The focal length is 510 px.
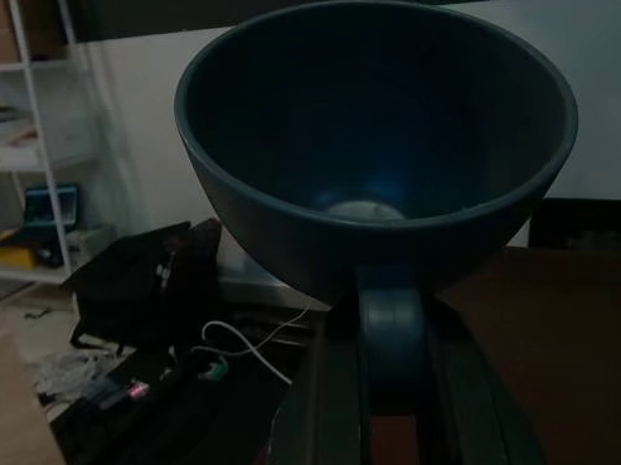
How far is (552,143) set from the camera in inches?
4.37

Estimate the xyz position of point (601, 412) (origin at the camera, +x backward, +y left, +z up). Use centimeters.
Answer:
(-34.0, -19.8, -12.3)

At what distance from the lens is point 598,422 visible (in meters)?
0.331

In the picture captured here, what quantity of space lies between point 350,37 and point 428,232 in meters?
0.088

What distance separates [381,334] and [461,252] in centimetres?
2.4

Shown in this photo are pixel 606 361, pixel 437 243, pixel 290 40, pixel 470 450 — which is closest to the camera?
pixel 470 450

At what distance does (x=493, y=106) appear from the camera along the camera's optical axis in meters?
0.142

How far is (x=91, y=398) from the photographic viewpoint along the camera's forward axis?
140.2cm

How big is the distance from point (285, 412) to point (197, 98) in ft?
0.253

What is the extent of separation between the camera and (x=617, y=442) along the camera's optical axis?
0.314m

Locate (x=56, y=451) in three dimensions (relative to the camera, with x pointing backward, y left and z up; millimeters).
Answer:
(-325, 161, -138)

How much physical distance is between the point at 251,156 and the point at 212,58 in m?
0.031

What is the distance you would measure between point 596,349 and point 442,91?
348 mm

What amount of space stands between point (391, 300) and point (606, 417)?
32.8 centimetres

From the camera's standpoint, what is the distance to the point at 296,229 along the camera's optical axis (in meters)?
0.092

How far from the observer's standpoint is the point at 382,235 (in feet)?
0.286

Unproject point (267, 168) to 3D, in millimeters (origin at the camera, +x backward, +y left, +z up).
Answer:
(-157, 13, 19)

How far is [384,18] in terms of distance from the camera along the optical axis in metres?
0.150

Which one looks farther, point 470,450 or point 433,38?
point 433,38

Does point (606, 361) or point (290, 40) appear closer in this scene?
point (290, 40)

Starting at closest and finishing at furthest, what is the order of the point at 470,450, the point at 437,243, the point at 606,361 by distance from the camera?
the point at 470,450
the point at 437,243
the point at 606,361

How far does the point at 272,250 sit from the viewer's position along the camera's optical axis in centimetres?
10.5

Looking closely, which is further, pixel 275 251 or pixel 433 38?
pixel 433 38
